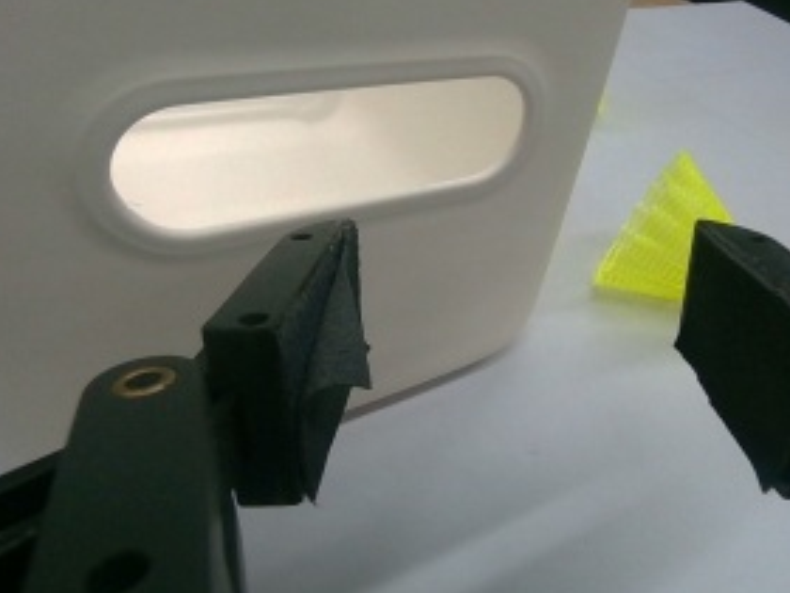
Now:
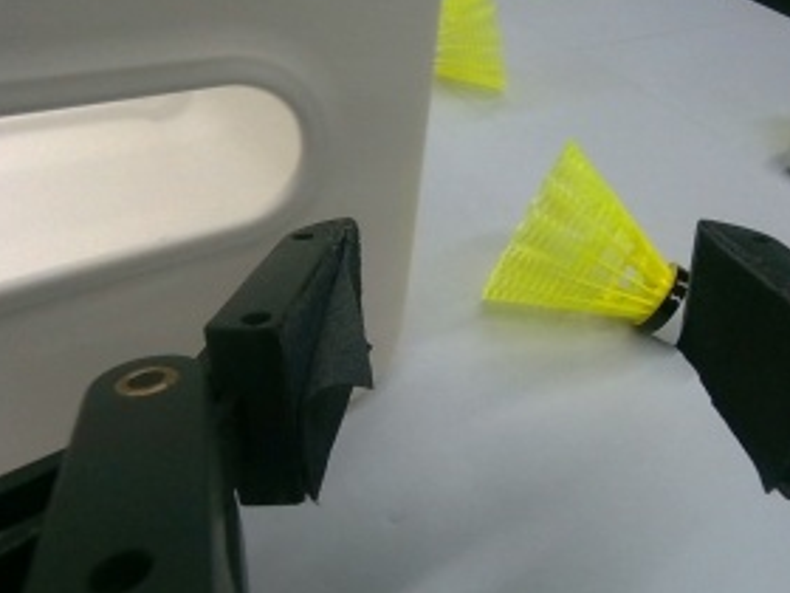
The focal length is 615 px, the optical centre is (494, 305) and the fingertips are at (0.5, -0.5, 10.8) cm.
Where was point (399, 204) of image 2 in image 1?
[565, 184]
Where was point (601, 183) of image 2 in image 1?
[708, 188]
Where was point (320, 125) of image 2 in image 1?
[539, 113]
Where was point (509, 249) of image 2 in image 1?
[615, 245]
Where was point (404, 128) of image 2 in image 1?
[584, 122]
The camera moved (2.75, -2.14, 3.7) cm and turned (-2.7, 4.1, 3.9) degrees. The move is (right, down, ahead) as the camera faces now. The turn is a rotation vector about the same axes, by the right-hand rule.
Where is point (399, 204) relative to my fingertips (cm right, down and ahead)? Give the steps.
Same point in image 1: (565, 184)
Lens distortion: small
With the camera's turn undone = (565, 184) rotated by (2.7, -4.1, -3.9) degrees = (512, 151)
Shift in x = 512 − 399 = 113 px
Pixels from centre = 512 − 494 = 18 px
Depth = (focal length × move right − pixels from centre × move ahead) / shift = (615 × 2.75 − 18 × 3.7) / 113 = (1691.25 − 66.6) / 113 = 1624.65 / 113 = 14.4 cm
Right of the camera = (x − centre x) × depth / focal length = (399 − 494) × 14.4 / 615 = -2.2 cm
Down from the camera = (y − centre y) × depth / focal length = (204 − 305) × 14.4 / 615 = -2.4 cm
Offset = (right, down, depth) − fingertips = (-2.2, -2.4, 14.4) − (0.5, -0.5, 10.8) = (-2.7, -1.9, 3.6) cm
Between the fingers? no
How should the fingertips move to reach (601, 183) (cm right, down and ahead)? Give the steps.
Same point in image 1: (708, 188)
Lens distortion: small
With the camera's turn undone = (708, 188) rotated by (2.7, -4.1, -3.9) degrees = (653, 148)
Shift in x = 653 − 601 = 52 px
Pixels from centre = 653 − 494 = 159 px
Depth = (focal length × move right − pixels from centre × move ahead) / shift = (615 × 2.75 − 159 × 3.7) / 52 = (1691.25 − 588.3) / 52 = 1102.95 / 52 = 21.2 cm
Right of the camera = (x − centre x) × depth / focal length = (601 − 494) × 21.2 / 615 = 3.7 cm
Down from the camera = (y − centre y) × depth / focal length = (183 − 305) × 21.2 / 615 = -4.2 cm
Offset = (right, down, depth) − fingertips = (3.7, -4.2, 21.2) − (0.5, -0.5, 10.8) = (3.2, -3.7, 10.4) cm
Between the fingers? no
